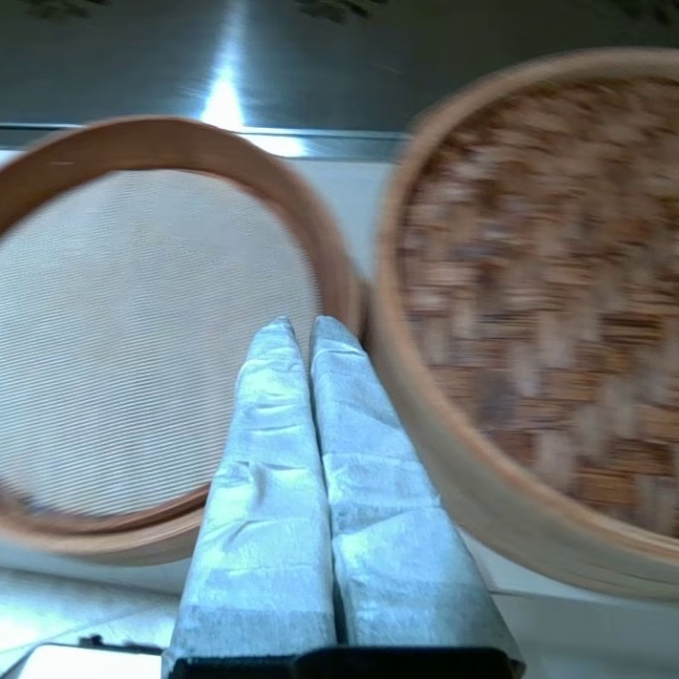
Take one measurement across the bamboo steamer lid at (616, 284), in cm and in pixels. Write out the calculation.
Actual size ≈ 28.1 cm
Edge pixels: (616, 49), (616, 596)
Size in the image = 596 − 49 = 547 px
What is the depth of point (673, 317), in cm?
26.7
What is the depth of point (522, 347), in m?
0.28
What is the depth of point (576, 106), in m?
0.33
